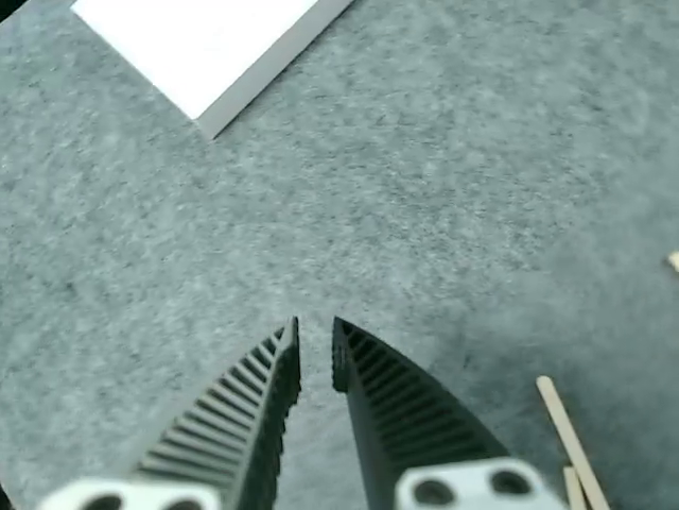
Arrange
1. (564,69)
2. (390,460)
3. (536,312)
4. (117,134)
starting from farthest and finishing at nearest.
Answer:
(117,134) → (564,69) → (536,312) → (390,460)

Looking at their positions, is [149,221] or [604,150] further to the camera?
[149,221]

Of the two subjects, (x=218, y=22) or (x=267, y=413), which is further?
(x=218, y=22)

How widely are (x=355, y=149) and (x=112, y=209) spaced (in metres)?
0.13

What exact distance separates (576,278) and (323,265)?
0.11 m

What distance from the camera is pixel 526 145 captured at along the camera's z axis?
0.737ft

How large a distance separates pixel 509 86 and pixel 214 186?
0.15 metres

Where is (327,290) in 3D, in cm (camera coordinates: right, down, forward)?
(-0.5, 1.6, 22.2)

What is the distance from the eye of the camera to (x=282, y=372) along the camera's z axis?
4.33 inches

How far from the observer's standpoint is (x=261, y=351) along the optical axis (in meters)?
0.11

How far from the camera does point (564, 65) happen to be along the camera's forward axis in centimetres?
23.1

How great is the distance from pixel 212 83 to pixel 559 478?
0.23m

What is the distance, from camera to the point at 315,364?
216 mm

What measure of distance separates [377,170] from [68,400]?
182mm

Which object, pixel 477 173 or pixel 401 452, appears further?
pixel 477 173

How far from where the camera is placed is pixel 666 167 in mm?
215

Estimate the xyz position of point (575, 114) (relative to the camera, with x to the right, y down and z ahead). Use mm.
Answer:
(111, -66, 225)

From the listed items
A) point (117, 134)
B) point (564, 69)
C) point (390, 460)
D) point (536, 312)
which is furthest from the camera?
point (117, 134)

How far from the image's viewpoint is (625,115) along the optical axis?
0.22m

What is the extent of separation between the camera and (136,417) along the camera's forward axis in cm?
22.1

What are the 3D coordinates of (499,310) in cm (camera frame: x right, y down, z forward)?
(7.1, 2.4, 21.1)

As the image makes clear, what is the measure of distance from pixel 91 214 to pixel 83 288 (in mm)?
38

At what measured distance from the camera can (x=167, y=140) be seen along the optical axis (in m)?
0.25
